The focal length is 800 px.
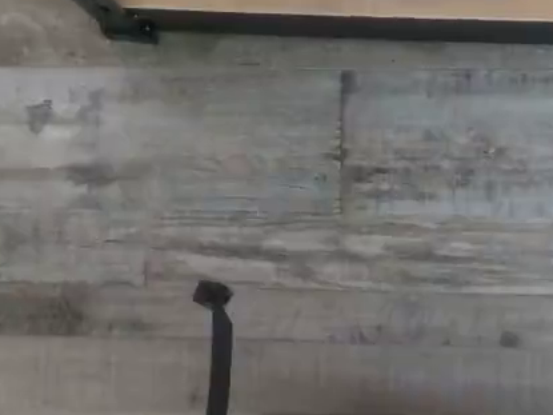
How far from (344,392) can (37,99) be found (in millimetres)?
392

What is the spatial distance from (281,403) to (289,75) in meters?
0.30

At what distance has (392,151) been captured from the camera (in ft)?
2.39

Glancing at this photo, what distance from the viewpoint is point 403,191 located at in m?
0.73

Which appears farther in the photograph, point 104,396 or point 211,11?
point 104,396

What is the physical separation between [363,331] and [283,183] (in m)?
0.15

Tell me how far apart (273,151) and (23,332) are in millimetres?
286

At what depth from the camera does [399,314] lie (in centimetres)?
72.0

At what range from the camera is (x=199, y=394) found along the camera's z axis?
740 mm

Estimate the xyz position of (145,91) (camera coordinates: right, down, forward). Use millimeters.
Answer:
(-120, -107, 762)

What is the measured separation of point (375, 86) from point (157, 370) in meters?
0.33

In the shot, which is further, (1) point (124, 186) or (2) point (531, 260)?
(1) point (124, 186)

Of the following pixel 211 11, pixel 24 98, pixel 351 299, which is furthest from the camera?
pixel 24 98

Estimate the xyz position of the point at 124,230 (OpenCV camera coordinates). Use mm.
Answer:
(-140, 21, 757)

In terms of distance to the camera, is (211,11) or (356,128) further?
(356,128)

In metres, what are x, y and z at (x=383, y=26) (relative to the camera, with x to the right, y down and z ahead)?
(0.092, -0.156, 0.692)

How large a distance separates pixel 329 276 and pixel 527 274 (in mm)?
178

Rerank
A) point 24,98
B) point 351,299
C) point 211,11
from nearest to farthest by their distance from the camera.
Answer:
point 211,11, point 351,299, point 24,98

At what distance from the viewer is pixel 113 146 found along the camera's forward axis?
2.502 ft

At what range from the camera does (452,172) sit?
2.366 ft

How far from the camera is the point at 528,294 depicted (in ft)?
2.32

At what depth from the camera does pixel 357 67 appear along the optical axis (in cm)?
73.9

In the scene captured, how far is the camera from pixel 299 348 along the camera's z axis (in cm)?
73.0
